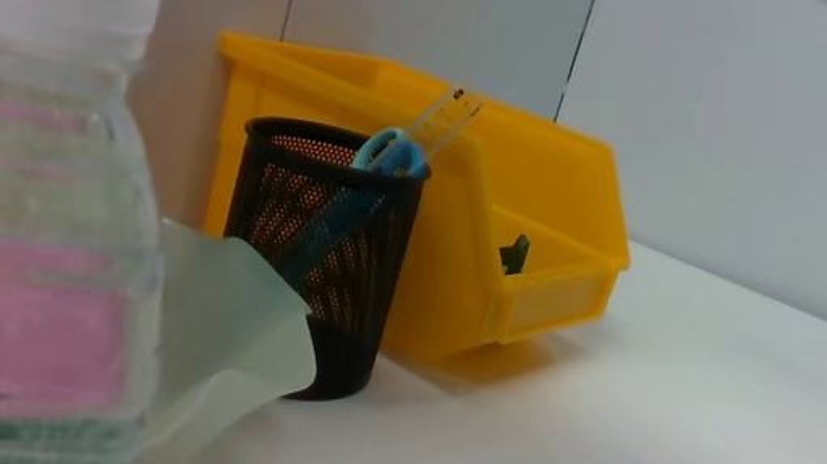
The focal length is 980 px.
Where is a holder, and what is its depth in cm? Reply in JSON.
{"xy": [327, 254], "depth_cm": 41.4}
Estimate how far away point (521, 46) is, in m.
0.84
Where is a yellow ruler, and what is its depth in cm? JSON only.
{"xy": [445, 115], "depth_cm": 43.7}
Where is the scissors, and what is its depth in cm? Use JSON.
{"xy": [387, 156], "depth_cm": 43.5}
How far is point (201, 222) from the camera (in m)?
0.58
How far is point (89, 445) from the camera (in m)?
0.18
